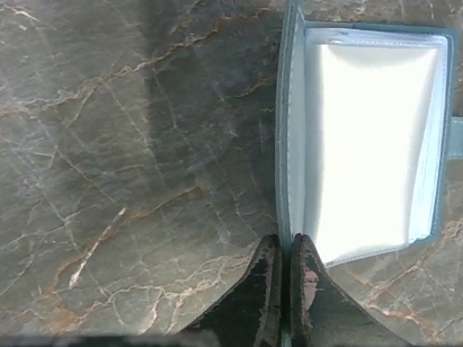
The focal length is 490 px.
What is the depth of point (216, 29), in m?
0.176
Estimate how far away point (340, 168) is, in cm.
20.3
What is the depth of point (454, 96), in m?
0.243
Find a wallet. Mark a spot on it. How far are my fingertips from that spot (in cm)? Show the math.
Where the fingertips would meet: at (287, 247), depth ~ 14.9 cm
Wallet: at (371, 134), depth ~ 20.6 cm
Forward = object depth - fingertip depth = 20.6 - 14.9 = 5.7 cm
Right of the fingertips ~ 3.5 cm
Down from the fingertips ~ -4.0 cm
Total distance = sqrt(forward**2 + right**2 + down**2) = sqrt(5.7**2 + 3.5**2 + (-4.0)**2) = 7.8 cm
